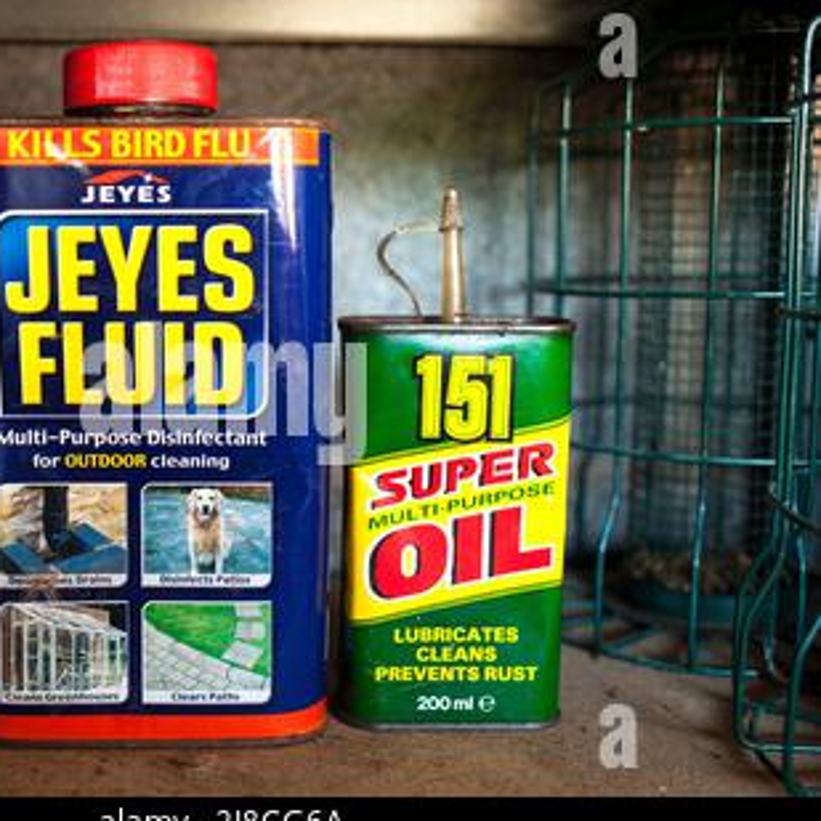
[request] How far does the red cap lie from the point of view of this shot?
[reply] I'd estimate 60.4 cm.
[request] How far does the green oil can lie from the point of view of this shot?
[reply] I'd estimate 62.1 cm.
[request] How far does the point at (256, 274) lie from the point of view of this shot?
[reply] I'd estimate 59.7 cm.
[request] How far does the point at (187, 580) lie from the point of view of this shot?
[reply] I'd estimate 61.1 cm.
[request] How far does the point at (78, 721) lie from the point of view of this shot?
[reply] I'd estimate 61.4 cm.
[request] How far does the point at (742, 721) lie from the point of view of this shot?
[reply] I'd estimate 63.0 cm.
